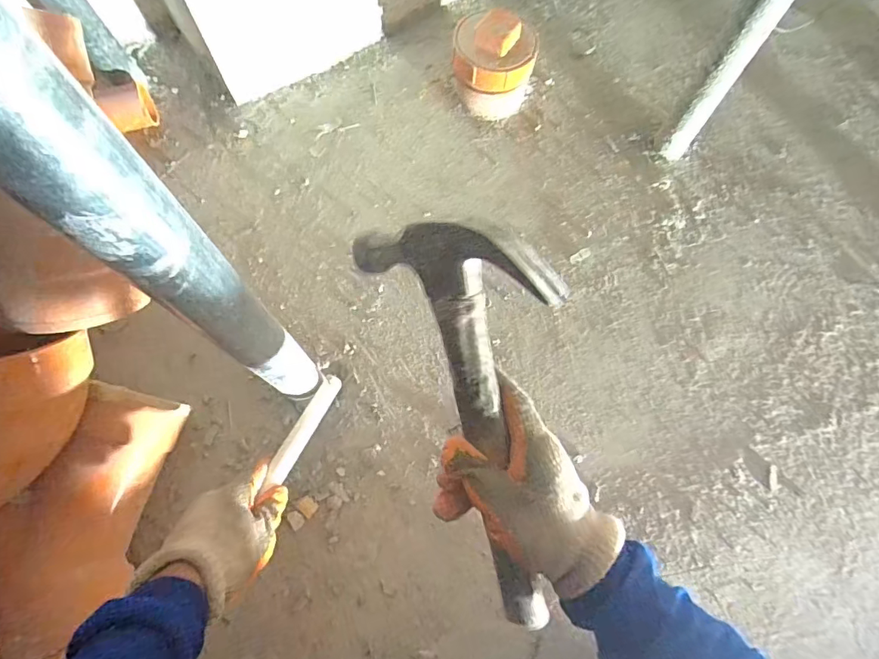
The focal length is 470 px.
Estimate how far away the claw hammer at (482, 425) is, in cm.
32.5
